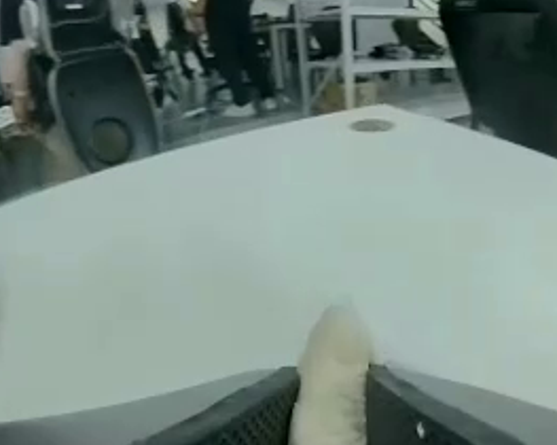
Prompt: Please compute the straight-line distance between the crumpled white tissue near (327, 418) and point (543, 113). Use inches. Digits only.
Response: 33.0

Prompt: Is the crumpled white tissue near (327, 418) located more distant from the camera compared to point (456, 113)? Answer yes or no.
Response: no

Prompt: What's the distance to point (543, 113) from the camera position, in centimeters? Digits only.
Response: 58.0

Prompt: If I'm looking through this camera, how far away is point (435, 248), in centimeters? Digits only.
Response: 17.5

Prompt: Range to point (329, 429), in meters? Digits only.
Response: 0.099

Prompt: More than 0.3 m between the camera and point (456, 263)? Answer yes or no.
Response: no

